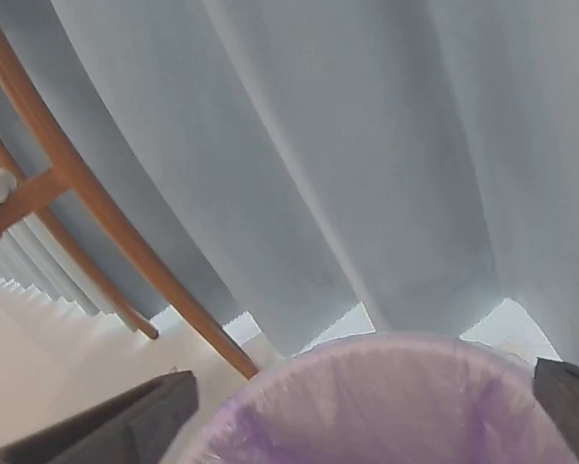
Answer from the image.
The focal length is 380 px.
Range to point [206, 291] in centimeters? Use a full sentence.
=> Along the camera's viewing axis, point [206, 291] is 49.0 centimeters out.
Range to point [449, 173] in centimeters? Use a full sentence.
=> Along the camera's viewing axis, point [449, 173] is 31.6 centimeters out.
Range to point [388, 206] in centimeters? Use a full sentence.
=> Along the camera's viewing axis, point [388, 206] is 32.3 centimeters out.
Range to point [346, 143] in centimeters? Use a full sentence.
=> Along the camera's viewing axis, point [346, 143] is 28.9 centimeters out.
